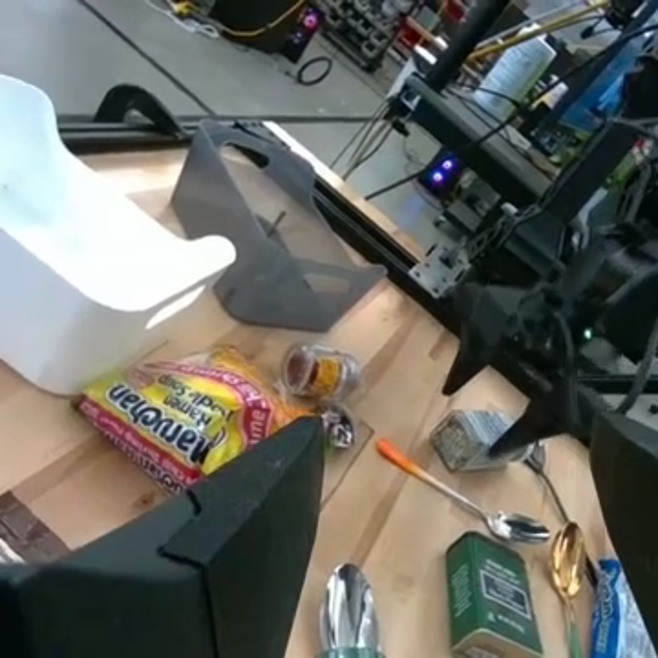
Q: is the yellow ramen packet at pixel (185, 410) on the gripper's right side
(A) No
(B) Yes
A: A
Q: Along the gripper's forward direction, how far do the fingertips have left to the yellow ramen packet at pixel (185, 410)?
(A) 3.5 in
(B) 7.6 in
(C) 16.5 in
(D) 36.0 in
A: B
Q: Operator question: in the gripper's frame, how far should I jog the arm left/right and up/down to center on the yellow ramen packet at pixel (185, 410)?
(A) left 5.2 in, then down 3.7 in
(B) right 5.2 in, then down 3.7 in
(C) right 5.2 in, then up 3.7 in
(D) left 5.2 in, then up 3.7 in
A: A
